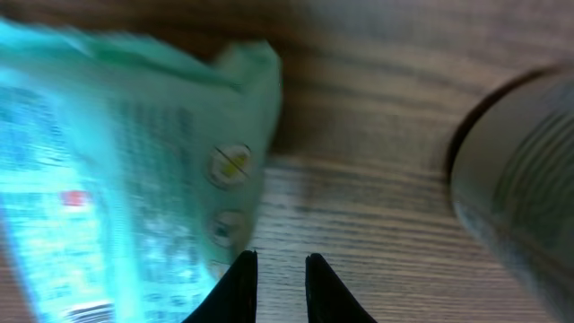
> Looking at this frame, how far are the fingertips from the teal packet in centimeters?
6.1
